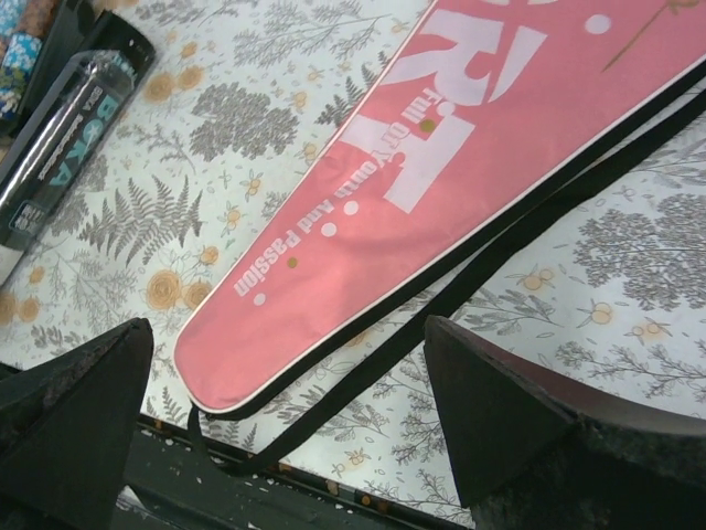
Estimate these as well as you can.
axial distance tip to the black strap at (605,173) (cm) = 19.2
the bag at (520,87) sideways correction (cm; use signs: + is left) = -17.2
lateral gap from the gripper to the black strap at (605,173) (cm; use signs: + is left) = -22.9
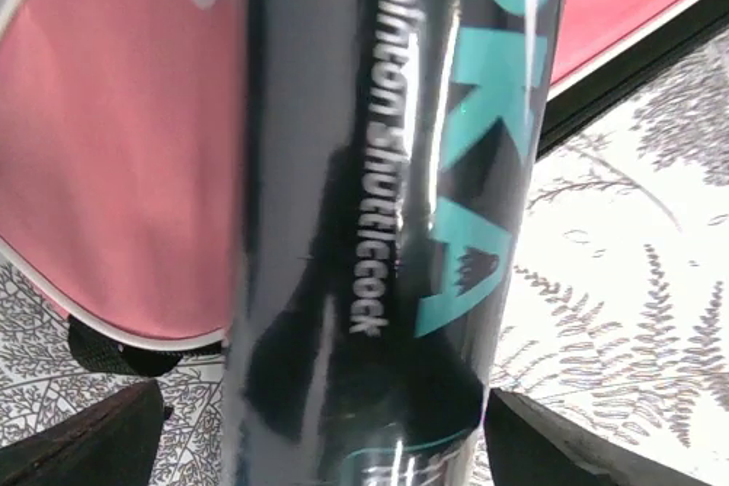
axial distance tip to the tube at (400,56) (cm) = 1.9
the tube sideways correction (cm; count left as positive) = -1.4
